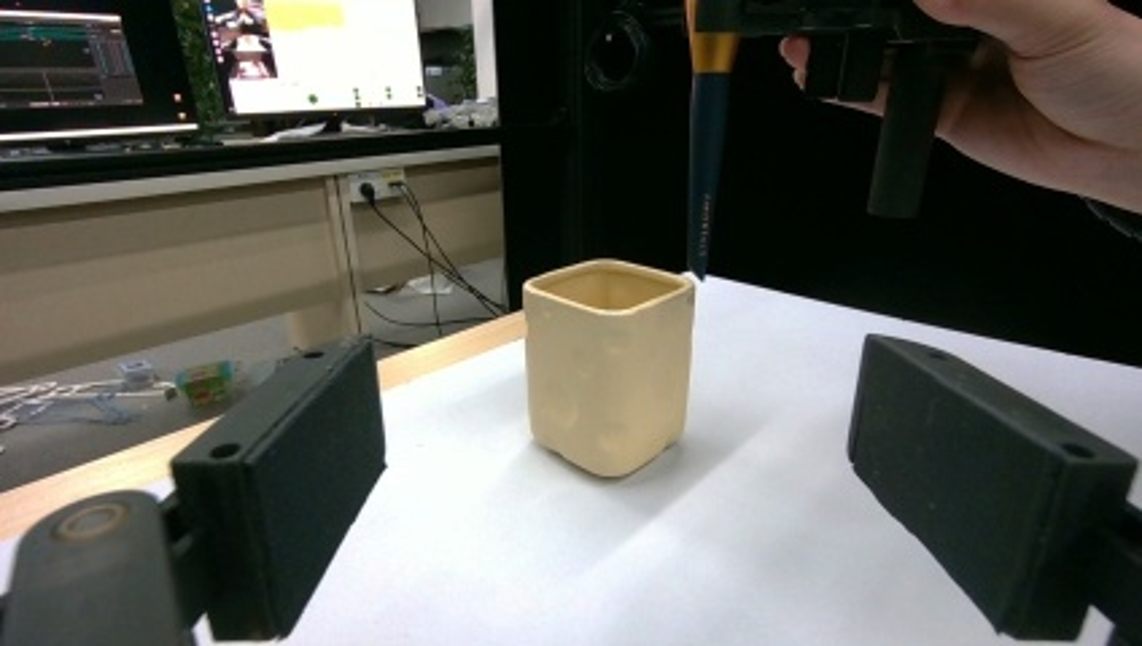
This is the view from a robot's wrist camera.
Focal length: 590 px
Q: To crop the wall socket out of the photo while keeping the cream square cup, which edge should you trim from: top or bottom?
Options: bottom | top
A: top
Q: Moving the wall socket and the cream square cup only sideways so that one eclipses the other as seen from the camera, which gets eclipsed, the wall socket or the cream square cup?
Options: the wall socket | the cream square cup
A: the wall socket
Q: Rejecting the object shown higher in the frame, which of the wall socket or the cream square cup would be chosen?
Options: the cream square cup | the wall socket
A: the cream square cup
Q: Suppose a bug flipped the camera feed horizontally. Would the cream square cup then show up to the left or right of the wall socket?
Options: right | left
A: left
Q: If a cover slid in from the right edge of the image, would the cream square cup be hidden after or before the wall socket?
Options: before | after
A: before
